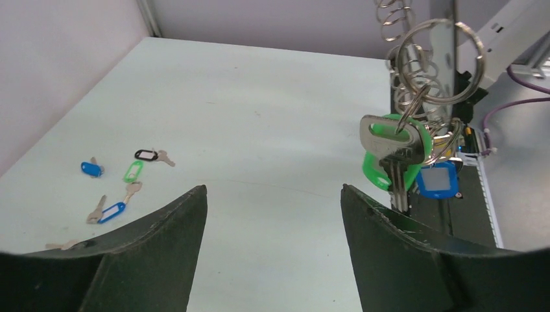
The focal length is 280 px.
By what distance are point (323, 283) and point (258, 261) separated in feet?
0.314

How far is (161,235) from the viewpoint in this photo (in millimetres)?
89

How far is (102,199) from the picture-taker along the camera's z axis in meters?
0.478

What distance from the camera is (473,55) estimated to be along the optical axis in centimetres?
39.8

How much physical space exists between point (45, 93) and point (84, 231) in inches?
13.08

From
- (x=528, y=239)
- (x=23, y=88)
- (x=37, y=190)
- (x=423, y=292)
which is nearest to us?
(x=423, y=292)

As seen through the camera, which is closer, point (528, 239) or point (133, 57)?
point (528, 239)

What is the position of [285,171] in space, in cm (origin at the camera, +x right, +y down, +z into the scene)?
(1.6, 2.7, 50.3)

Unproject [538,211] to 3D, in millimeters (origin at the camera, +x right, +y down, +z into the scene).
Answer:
(410, 87, 435)

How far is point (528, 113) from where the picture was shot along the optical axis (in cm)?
56.9

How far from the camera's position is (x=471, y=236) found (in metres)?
0.409

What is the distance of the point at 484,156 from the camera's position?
501 mm

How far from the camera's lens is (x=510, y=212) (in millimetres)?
435

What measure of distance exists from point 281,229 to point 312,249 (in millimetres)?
57

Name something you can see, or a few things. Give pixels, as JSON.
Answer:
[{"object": "key", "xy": [392, 153]}]

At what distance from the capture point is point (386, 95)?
0.624m

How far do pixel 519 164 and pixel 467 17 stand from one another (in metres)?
0.365

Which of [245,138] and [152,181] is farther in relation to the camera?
[245,138]
